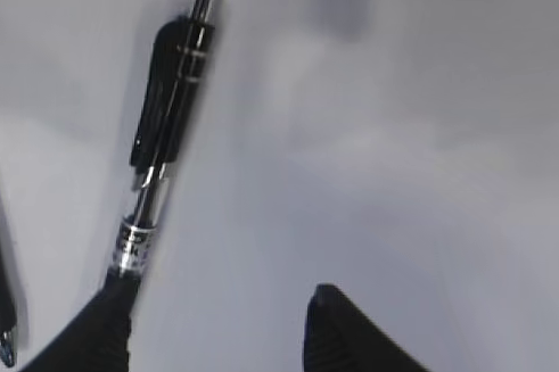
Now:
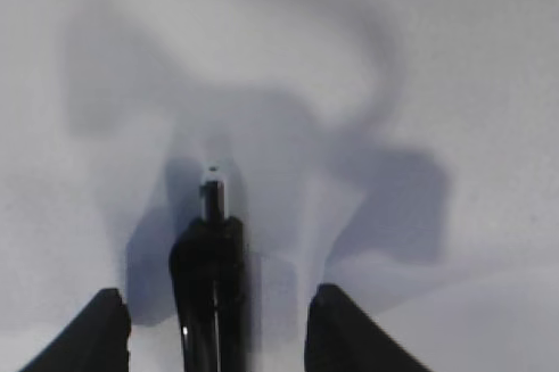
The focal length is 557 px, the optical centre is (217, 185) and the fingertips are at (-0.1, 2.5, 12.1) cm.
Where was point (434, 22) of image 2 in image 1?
out of view
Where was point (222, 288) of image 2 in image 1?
[187, 63]
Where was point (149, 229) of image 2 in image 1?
[146, 12]
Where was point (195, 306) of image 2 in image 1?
[162, 74]
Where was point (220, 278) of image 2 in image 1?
[188, 55]
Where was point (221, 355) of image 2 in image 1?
[168, 117]
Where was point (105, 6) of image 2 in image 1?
out of view
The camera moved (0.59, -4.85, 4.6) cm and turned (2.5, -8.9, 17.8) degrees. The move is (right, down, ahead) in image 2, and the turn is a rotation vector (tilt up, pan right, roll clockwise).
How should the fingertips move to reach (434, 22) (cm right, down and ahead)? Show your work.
Match in image 1: out of view, so can't triangulate
Depth by eye: about 10.6 cm
Right of the camera = (x - centre x) * depth / focal length = (434 - 217) * 10.6 / 557 = 4.1 cm
Down from the camera = (y - centre y) * depth / focal length = (22 - 185) * 10.6 / 557 = -3.1 cm
From the fingertips = (right, down, depth) - fingertips = (4.1, -3.1, 10.6) - (-0.1, 2.5, 12.1) = (4.2, -5.6, -1.5) cm
Is that point where the fingertips would close? no
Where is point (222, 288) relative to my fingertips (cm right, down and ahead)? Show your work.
Match in image 1: (187, 63)
Lens distortion: small
Corrected for the turn = (187, 63) rotated by (-2.5, 8.9, -17.8) degrees = (240, 90)
Parallax in y = 90 - 288 = -198 px
Pixels from centre = 90 - 185 = -95 px
Depth = (focal length * move down - pixels from centre * move ahead) / parallax = (557 * (-4.85) - (-95) * 4.6) / (-198) = (-2701.45 - (-437)) / (-198) = -2264.45 / (-198) = 11.4 cm
Right of the camera = (x - centre x) * depth / focal length = (222 - 217) * 11.4 / 557 = 0.1 cm
Down from the camera = (y - centre y) * depth / focal length = (288 - 185) * 11.4 / 557 = 2.1 cm
From the fingertips = (right, down, depth) - fingertips = (0.1, 2.1, 11.4) - (-0.1, 2.5, 12.1) = (0.2, -0.4, -0.7) cm
Is that point where the fingertips would close? yes
